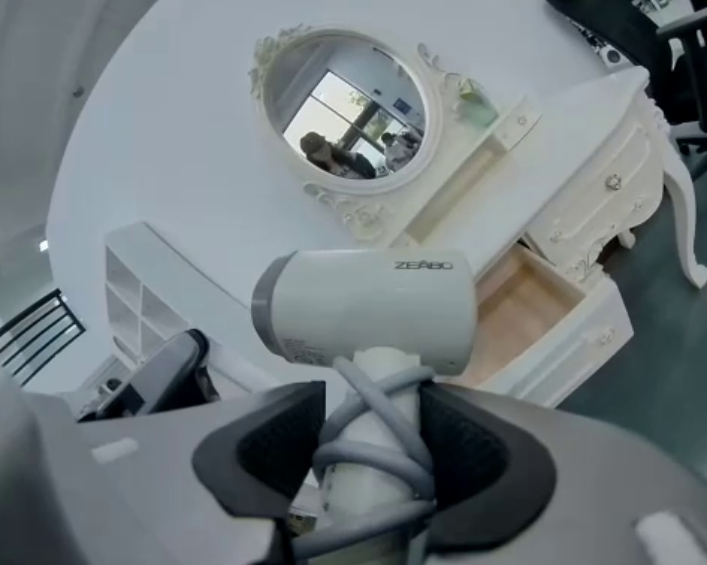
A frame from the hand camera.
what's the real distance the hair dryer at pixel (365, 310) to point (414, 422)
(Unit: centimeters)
5.7 cm
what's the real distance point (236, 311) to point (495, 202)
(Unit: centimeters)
110.3 cm
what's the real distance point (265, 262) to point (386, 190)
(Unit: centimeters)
58.4 cm
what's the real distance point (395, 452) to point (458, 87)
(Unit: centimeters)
82.9 cm
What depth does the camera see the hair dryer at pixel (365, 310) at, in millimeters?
100 mm
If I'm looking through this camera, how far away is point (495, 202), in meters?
0.429 m
